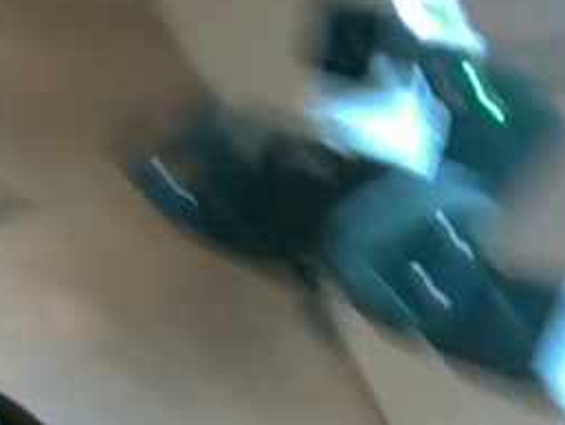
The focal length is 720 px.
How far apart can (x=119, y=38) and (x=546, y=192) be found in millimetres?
482

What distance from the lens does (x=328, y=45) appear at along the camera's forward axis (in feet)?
1.039

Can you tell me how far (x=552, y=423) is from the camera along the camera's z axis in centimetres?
85.8

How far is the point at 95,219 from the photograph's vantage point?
0.562 metres

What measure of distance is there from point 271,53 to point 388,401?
450mm

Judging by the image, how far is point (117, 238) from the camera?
574 millimetres

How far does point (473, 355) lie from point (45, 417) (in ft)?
0.819

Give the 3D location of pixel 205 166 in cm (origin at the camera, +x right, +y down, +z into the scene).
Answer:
(-3.6, -2.1, 32.7)

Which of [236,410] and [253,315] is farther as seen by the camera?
[253,315]

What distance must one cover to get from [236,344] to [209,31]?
41.2cm

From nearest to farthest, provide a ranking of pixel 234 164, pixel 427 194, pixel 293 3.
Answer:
pixel 427 194, pixel 234 164, pixel 293 3

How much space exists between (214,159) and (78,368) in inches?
8.40

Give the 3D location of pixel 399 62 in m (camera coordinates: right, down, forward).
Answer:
(0.046, -0.060, 0.309)

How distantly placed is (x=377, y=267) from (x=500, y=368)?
0.124m

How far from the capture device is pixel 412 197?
26.8 centimetres

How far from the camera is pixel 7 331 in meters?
0.421

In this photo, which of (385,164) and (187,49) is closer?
(385,164)

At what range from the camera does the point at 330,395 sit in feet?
2.623

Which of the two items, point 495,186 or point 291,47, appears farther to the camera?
point 291,47

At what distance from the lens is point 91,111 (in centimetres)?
63.2

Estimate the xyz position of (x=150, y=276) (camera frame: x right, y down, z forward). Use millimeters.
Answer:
(-112, 54, 592)

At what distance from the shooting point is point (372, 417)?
2.861ft

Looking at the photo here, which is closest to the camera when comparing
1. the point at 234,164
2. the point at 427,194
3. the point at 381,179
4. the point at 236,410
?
the point at 427,194
